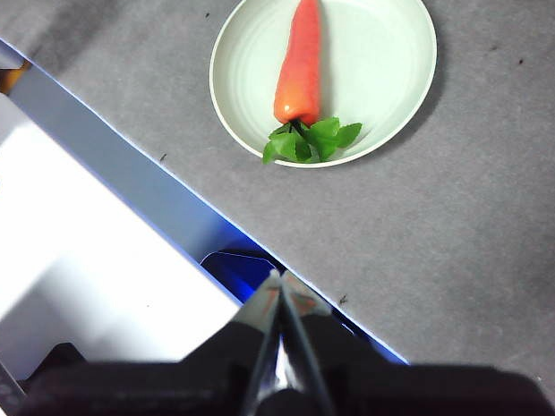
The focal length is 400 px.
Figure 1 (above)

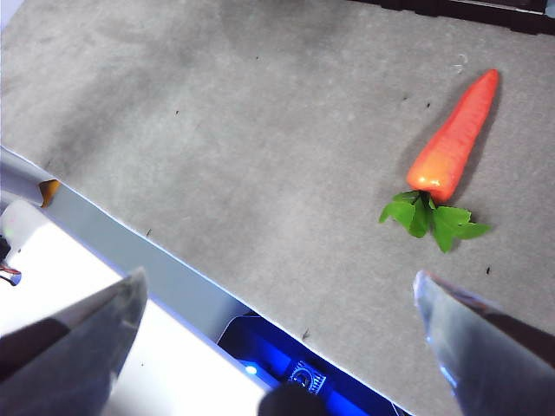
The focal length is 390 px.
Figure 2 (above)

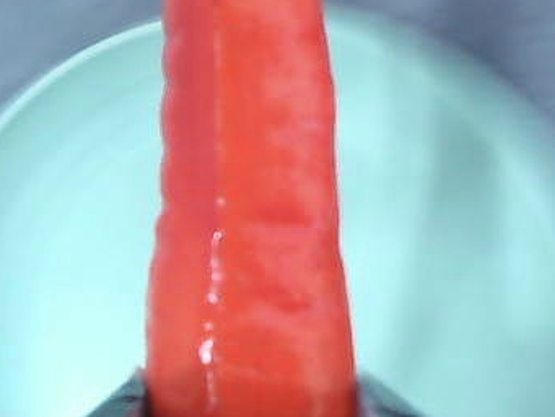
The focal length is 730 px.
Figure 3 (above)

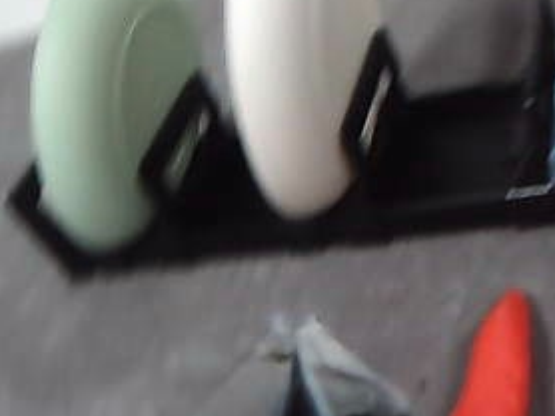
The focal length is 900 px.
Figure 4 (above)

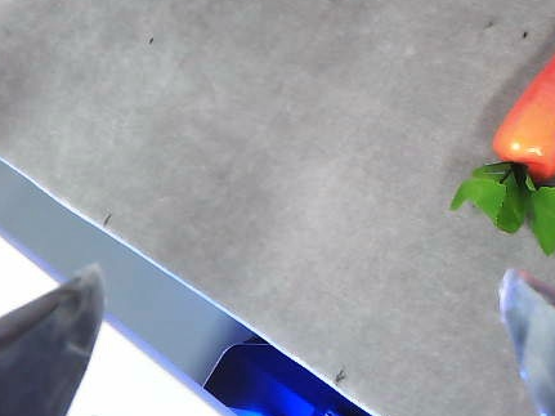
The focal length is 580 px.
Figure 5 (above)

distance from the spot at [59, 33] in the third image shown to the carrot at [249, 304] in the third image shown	189 mm.
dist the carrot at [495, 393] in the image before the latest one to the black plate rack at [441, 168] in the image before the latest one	183 mm.
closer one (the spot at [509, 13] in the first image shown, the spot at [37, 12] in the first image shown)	The spot at [509, 13] in the first image shown.
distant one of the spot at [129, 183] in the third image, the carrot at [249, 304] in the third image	The spot at [129, 183] in the third image.
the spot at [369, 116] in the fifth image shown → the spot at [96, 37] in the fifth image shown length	276 mm.
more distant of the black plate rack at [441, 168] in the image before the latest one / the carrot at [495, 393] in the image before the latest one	The black plate rack.
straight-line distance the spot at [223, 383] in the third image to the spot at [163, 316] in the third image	16 mm.
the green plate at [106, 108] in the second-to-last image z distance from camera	489 mm.
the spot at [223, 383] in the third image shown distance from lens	106 mm.
